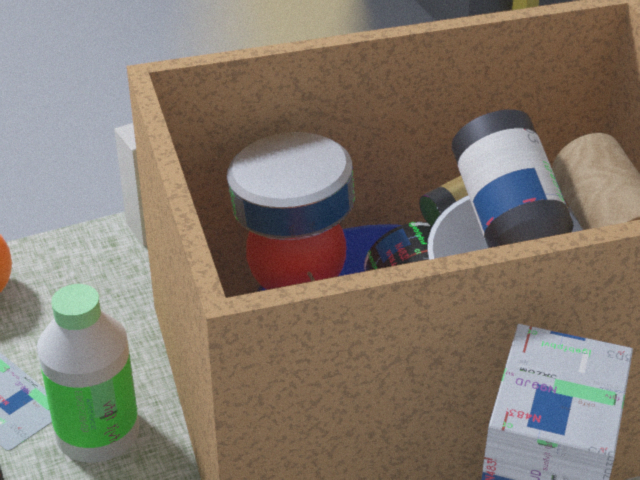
What's the depth to the can at (291, 185)?
Answer: 78.5 centimetres.
Is pixel (414, 216) located more distant from the camera compared to the cylinder at (598, 181)?
Answer: Yes.
Which is the closer of the two, the bottle at (88, 377) or pixel (194, 270)?
Answer: Pixel (194, 270).
Is distance camera to pixel (218, 81) smaller than 50 centimetres?
Answer: No.
I want to know how far pixel (377, 218) is from the camera.
Answer: 93.4 centimetres.
Do you think pixel (72, 195) or pixel (551, 397) is closer to the camera?
Answer: Pixel (551, 397).
How far from the camera would you say pixel (113, 436) is?
Answer: 81.1 centimetres.
